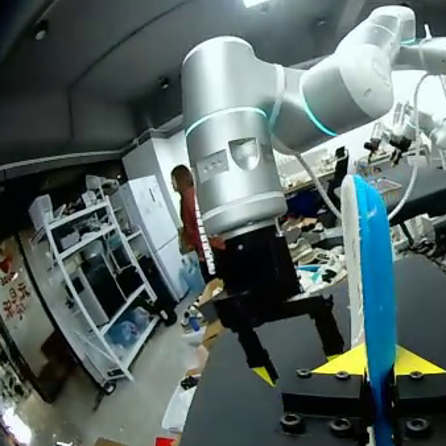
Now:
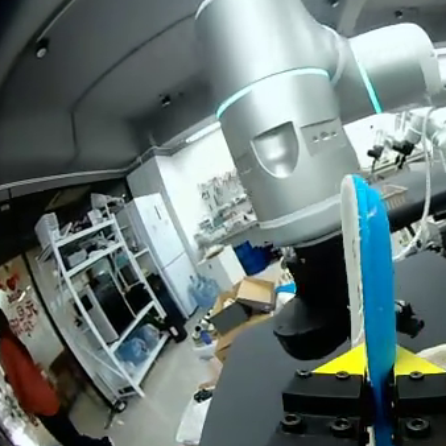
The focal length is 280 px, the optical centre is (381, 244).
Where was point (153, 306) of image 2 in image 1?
[144, 289]
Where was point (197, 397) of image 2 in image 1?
[184, 384]
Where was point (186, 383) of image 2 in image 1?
[174, 368]
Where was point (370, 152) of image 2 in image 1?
[366, 144]
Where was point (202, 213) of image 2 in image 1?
hidden
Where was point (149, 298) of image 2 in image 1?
[141, 281]
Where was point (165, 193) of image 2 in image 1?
[160, 175]
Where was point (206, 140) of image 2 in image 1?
hidden
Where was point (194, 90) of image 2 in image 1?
hidden
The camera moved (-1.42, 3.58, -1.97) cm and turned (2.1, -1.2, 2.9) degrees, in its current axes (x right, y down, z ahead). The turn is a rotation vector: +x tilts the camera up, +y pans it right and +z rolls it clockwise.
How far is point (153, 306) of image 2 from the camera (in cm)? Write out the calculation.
In image 1: (144, 289)
Lens distortion: too large to triangulate
Estimated depth ≈ 260.1 cm
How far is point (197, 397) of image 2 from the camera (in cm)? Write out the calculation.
In image 1: (184, 384)
Lens distortion: too large to triangulate
Estimated depth ≈ 120.3 cm
